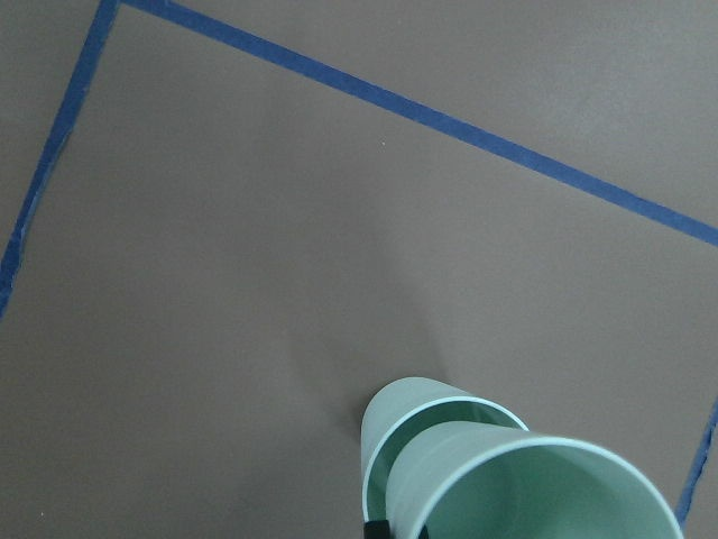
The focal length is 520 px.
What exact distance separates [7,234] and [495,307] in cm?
25.4

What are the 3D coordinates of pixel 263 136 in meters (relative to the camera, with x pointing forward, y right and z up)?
(0.269, -0.050, 0.070)

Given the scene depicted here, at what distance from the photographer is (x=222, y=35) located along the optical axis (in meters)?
0.265

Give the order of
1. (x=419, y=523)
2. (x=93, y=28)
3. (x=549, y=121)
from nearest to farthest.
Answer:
(x=419, y=523) < (x=93, y=28) < (x=549, y=121)

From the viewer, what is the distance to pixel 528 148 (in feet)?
0.934

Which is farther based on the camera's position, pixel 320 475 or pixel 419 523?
pixel 320 475

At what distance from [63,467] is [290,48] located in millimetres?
243

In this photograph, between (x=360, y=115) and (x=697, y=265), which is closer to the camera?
(x=360, y=115)

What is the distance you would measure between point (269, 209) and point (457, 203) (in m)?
0.100

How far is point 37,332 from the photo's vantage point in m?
0.260

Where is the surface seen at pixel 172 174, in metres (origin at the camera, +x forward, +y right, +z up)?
(0.265, -0.095, 0.049)

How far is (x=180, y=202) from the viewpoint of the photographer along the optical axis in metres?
0.266

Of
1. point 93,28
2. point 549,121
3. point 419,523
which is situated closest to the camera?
point 419,523

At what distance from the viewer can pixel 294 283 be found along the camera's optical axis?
0.897ft

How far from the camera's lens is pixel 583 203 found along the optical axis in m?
0.289

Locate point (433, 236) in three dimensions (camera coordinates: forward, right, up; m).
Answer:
(0.281, 0.040, 0.019)

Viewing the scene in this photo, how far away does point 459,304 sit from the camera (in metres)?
0.283

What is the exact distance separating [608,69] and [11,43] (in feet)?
1.022

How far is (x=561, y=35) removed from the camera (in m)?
0.284

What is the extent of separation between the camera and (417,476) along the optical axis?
0.608 ft

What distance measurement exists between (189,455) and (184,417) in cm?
2.0

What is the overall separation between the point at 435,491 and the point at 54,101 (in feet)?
0.826
